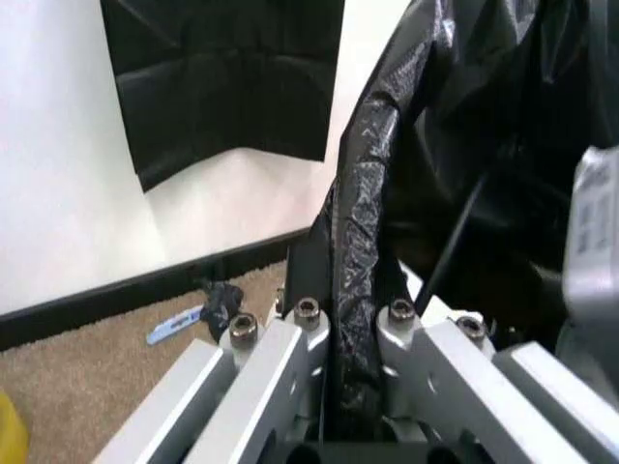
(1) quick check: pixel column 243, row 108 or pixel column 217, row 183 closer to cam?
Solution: pixel column 243, row 108
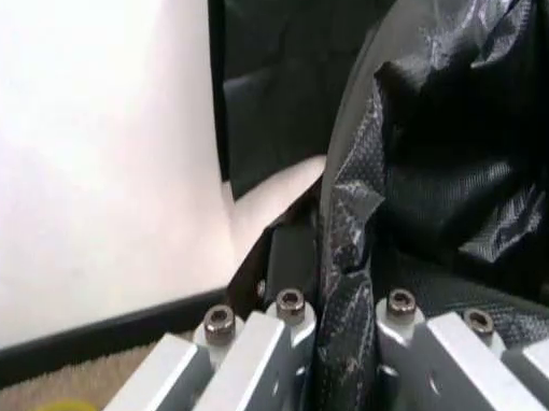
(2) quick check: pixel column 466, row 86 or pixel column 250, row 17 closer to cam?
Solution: pixel column 466, row 86
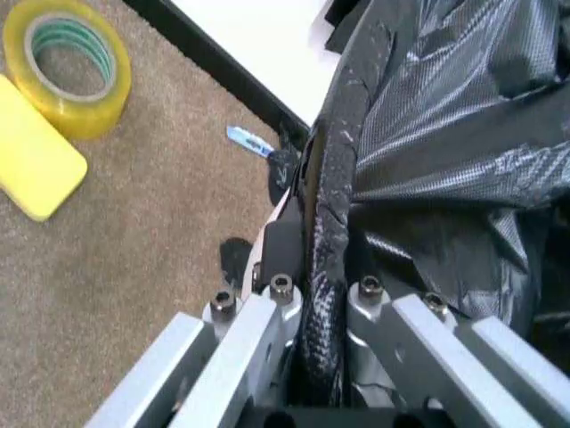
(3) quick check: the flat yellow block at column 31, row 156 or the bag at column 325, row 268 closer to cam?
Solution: the bag
